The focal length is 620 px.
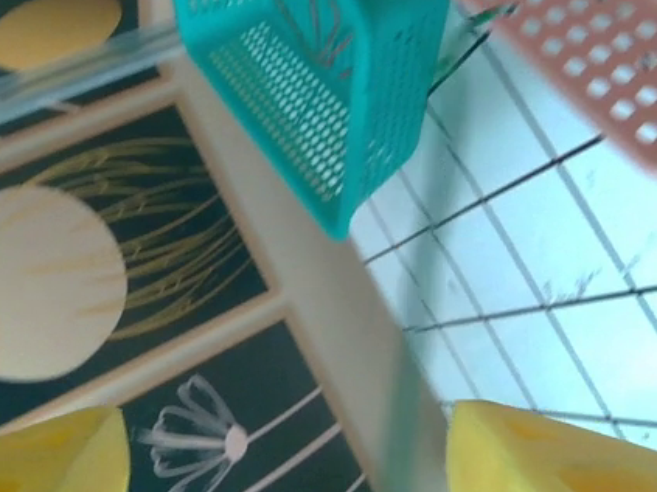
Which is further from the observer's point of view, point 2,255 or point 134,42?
point 134,42

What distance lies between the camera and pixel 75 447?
7.4cm

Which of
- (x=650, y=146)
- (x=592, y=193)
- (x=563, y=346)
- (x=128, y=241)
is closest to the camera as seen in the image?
(x=650, y=146)

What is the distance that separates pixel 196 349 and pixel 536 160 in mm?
533

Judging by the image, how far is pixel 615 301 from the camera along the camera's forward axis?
0.448m

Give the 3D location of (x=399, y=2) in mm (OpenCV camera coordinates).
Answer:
(47, -160, 398)

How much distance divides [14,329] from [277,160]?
431mm

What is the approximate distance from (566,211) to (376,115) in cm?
15.0

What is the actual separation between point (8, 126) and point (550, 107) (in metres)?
0.709

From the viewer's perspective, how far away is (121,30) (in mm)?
819

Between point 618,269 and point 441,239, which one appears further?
point 441,239

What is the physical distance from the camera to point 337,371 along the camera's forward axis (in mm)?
863

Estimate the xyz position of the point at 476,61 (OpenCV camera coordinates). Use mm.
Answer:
(107, -136, 452)

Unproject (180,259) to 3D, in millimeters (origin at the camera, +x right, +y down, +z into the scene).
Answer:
(-204, 19, 836)

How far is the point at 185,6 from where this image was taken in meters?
0.664

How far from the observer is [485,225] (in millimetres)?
540

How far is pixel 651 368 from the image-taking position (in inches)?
17.68

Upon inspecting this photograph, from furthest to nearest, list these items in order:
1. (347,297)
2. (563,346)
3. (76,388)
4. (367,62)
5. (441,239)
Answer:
(347,297) > (76,388) > (441,239) > (563,346) > (367,62)

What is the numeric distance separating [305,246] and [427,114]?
0.379m

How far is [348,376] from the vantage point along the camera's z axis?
866 millimetres

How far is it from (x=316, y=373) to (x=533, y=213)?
1.507 ft

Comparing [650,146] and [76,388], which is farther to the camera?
[76,388]

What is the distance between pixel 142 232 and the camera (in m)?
0.829
